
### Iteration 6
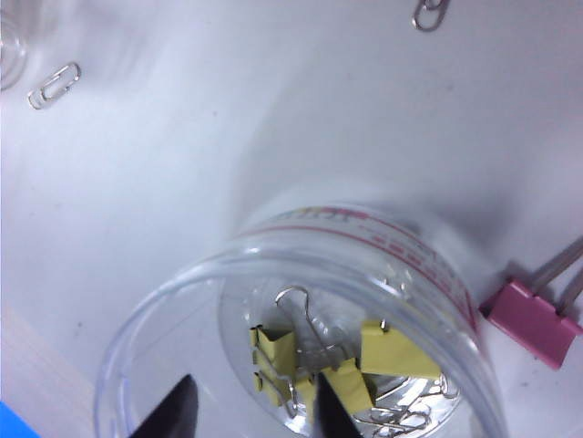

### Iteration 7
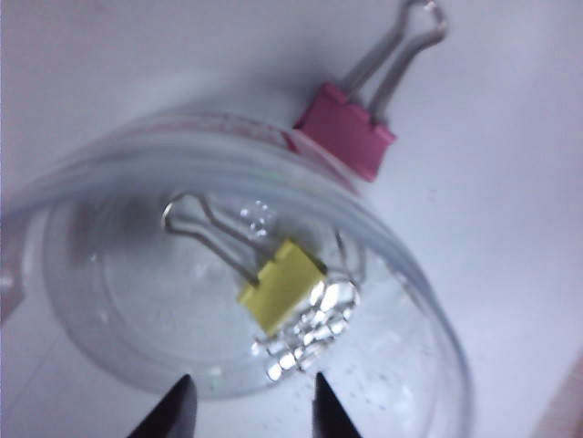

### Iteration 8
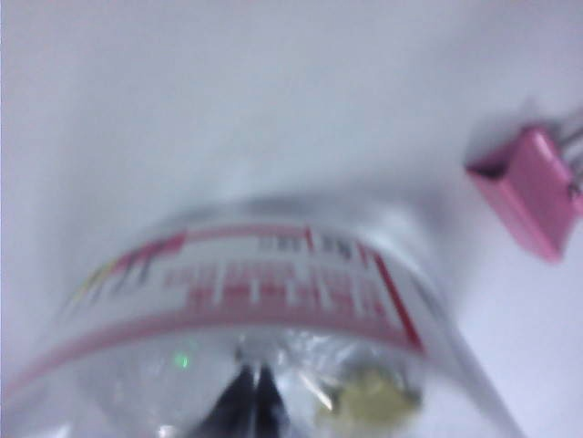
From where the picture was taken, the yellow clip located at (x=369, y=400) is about 12 cm away.
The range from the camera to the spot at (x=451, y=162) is 9 cm.
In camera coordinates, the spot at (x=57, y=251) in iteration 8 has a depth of 9 cm.
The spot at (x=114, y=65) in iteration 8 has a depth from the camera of 8 cm.
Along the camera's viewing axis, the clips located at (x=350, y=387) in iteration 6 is 15 cm out.
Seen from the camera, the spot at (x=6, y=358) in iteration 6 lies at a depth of 30 cm.
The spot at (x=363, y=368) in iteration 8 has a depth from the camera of 11 cm.
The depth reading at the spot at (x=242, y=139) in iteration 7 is 12 cm.
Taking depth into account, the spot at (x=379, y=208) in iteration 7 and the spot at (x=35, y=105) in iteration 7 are 10 cm apart.
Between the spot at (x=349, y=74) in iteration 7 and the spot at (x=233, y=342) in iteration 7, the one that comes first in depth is the spot at (x=349, y=74) in iteration 7.
